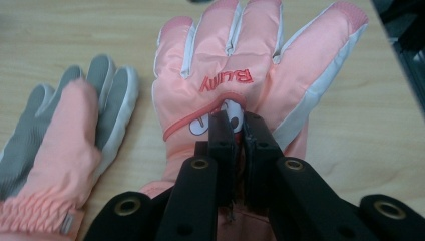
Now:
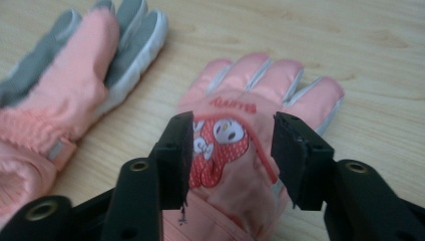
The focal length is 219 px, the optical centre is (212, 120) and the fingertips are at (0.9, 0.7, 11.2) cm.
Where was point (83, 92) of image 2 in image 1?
[81, 161]
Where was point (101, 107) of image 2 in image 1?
[98, 169]
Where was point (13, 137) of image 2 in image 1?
[22, 224]
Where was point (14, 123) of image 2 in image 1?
[20, 210]
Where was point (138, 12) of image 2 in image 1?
[108, 72]
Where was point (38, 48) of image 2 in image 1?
[20, 130]
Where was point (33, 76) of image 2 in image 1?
[26, 160]
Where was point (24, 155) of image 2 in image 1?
[38, 238]
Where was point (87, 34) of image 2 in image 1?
[70, 107]
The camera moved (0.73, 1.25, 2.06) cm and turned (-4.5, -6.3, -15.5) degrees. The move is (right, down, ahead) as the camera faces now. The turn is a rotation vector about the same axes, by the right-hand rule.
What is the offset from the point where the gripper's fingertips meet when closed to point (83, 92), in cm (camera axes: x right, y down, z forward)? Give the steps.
Same point in image 1: (81, 161)
Lens distortion: small
Corrected for the turn = (81, 161) rotated by (4.5, 6.3, 15.5) degrees = (109, 111)
Disparity in x = 109 - 83 = 26 px
Pixels from centre = 109 - 212 = -103 px
Depth = (focal length * move right - pixels from centre * move ahead) / disparity = (219 * 0.73 - (-103) * 2.06) / 26 = (159.87 - (-212.18)) / 26 = 372.05 / 26 = 14.3 cm
Right of the camera = (x - centre x) * depth / focal length = (83 - 212) * 14.3 / 219 = -8.4 cm
Down from the camera = (y - centre y) * depth / focal length = (92 - 120) * 14.3 / 219 = -1.8 cm
Offset = (right, down, depth) - fingertips = (-8.4, -1.8, 14.3) - (0.9, 0.7, 11.2) = (-9.3, -2.5, 3.1) cm
Would closing now pinch that exact spot? no
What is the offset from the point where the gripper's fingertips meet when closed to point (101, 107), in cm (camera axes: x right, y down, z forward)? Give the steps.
Same point in image 1: (98, 169)
Lens distortion: small
Corrected for the turn = (98, 169) rotated by (4.5, 6.3, 15.5) degrees = (122, 122)
Disparity in x = 122 - 101 = 21 px
Pixels from centre = 122 - 212 = -90 px
Depth = (focal length * move right - pixels from centre * move ahead) / disparity = (219 * 0.73 - (-90) * 2.06) / 21 = (159.87 - (-185.4)) / 21 = 345.27 / 21 = 16.4 cm
Right of the camera = (x - centre x) * depth / focal length = (101 - 212) * 16.4 / 219 = -8.3 cm
Down from the camera = (y - centre y) * depth / focal length = (107 - 120) * 16.4 / 219 = -1.0 cm
Offset = (right, down, depth) - fingertips = (-8.3, -1.0, 16.4) - (0.9, 0.7, 11.2) = (-9.2, -1.7, 5.2) cm
Would closing now pinch that exact spot? no
